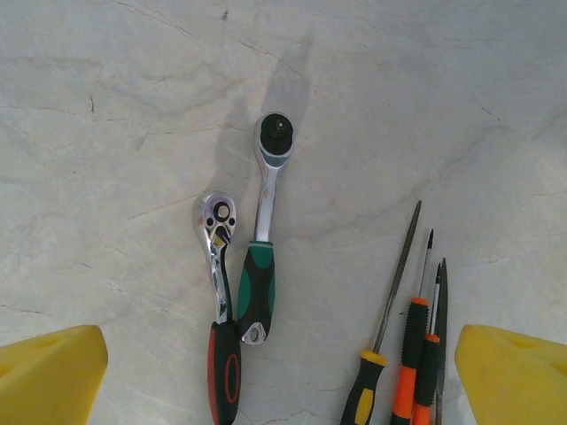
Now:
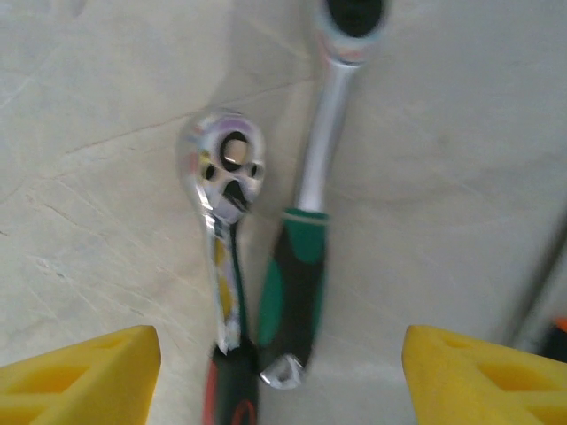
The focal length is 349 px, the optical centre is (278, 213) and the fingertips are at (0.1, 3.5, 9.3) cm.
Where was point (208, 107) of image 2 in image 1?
[206, 191]
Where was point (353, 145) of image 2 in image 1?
[284, 206]
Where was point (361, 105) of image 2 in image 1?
[286, 186]
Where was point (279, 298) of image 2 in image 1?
[248, 289]
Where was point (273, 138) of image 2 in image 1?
[241, 205]
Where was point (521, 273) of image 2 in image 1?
[387, 271]
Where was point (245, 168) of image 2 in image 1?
[228, 220]
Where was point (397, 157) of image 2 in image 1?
[308, 211]
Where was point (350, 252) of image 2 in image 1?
[289, 265]
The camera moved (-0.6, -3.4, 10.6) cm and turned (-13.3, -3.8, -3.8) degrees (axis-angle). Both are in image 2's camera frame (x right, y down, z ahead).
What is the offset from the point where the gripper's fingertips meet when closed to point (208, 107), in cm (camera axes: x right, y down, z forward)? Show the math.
In image 1: (206, 191)
Lens distortion: small, but the shift is too small to rely on once the turn is undone
Depth: about 12.6 cm
Right of the camera = (x - centre x) * depth / focal length = (208 - 278) * 12.6 / 349 = -2.5 cm
Down from the camera = (y - centre y) * depth / focal length = (107 - 213) * 12.6 / 349 = -3.8 cm
From the fingertips = (right, down, depth) - fingertips = (-2.5, -3.8, 12.6) - (0.1, 3.5, 9.3) = (-2.6, -7.3, 3.3) cm
Is that point where the fingertips would close? no
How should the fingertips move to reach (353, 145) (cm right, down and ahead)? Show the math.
In image 1: (284, 206)
Lens distortion: small
Without the rotation = (284, 206) rotated by (13.3, 3.8, 3.8) degrees = (311, 124)
Parallax in x = 311 - 353 = -42 px
Pixels from centre = 311 - 278 = 33 px
Depth = (focal length * move right - pixels from centre * move ahead) / parallax = (349 * (-0.6) - 33 * 10.6) / (-42) = (-209.4 - 349.8) / (-42) = -559.2 / (-42) = 13.3 cm
Right of the camera = (x - centre x) * depth / focal length = (353 - 278) * 13.3 / 349 = 2.9 cm
Down from the camera = (y - centre y) * depth / focal length = (145 - 213) * 13.3 / 349 = -2.6 cm
From the fingertips = (right, down, depth) - fingertips = (2.9, -2.6, 13.3) - (0.1, 3.5, 9.3) = (2.8, -6.1, 4.0) cm
Is that point where the fingertips would close? no
